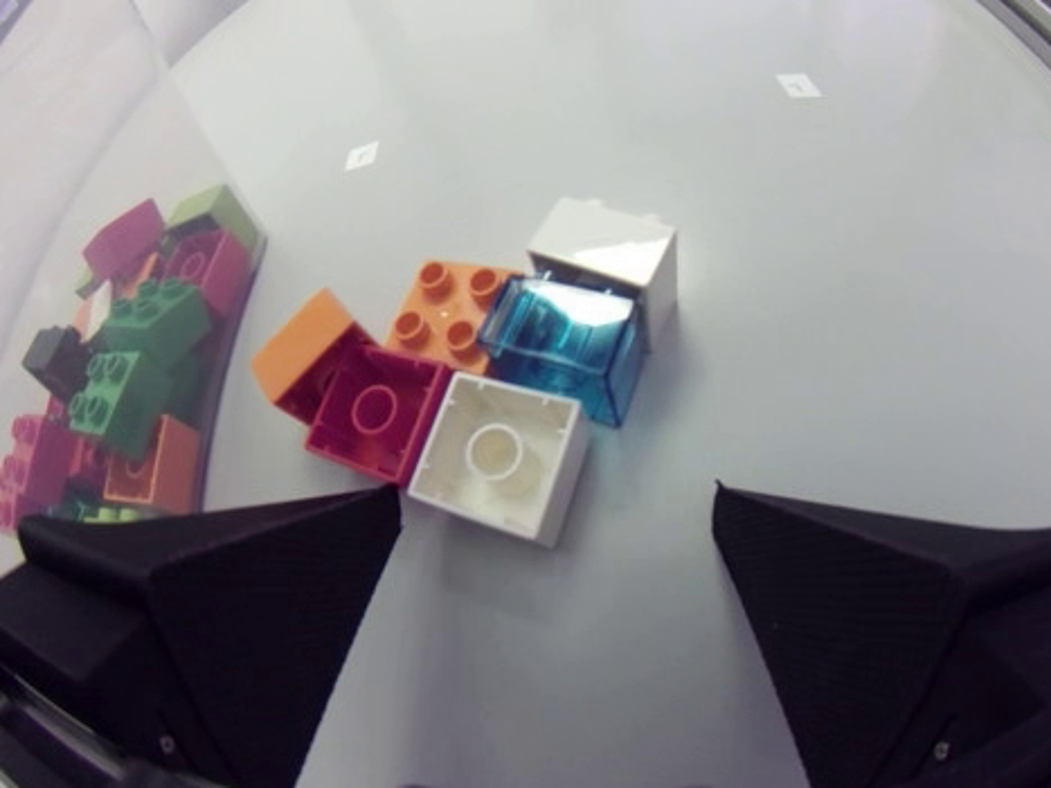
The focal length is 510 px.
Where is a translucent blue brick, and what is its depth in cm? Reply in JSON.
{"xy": [563, 334], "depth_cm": 11.1}
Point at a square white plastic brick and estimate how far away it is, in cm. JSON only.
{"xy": [498, 469], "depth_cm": 11.0}
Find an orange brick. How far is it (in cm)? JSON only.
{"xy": [453, 291], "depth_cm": 13.6}
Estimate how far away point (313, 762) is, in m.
0.101
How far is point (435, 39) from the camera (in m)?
0.251
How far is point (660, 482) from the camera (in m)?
0.121
